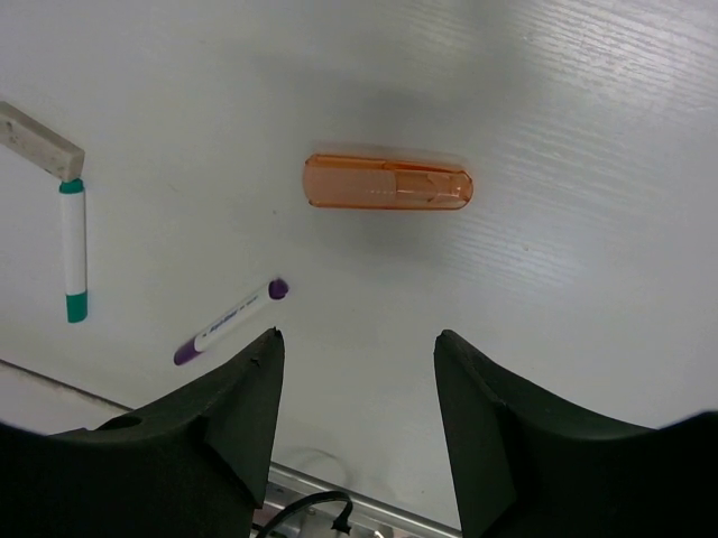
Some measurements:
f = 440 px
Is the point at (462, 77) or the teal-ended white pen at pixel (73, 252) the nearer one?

The point at (462, 77)

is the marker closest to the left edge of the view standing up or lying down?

It's lying down.

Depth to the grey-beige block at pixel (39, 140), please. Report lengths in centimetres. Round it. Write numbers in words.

Twenty-five centimetres

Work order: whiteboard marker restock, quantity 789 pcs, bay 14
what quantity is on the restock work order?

789 pcs

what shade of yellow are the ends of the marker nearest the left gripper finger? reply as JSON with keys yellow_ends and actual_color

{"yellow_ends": false, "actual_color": "purple"}

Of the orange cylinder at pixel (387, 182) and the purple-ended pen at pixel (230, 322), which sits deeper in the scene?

The purple-ended pen

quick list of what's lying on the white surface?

orange see-through cylinder, two markers, grey-beige block

